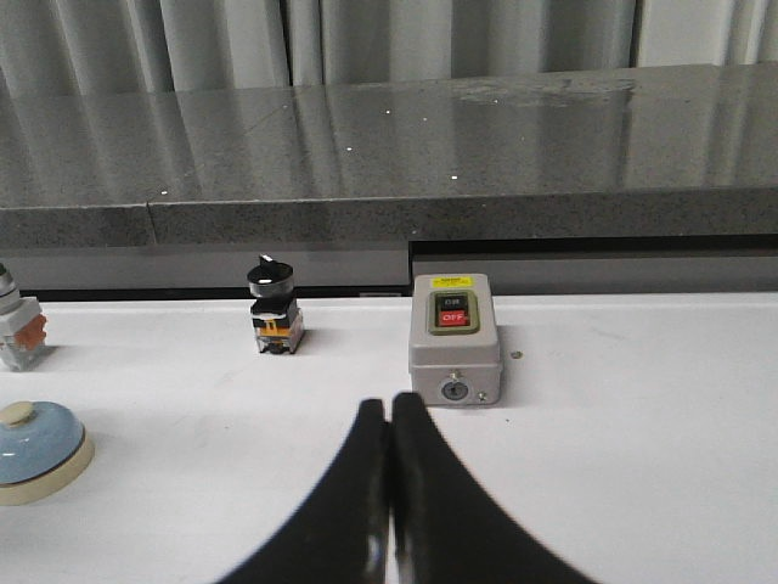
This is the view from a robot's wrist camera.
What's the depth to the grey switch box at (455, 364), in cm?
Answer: Estimated at 38.0 centimetres.
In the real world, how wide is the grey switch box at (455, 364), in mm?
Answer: It's about 56 millimetres across.
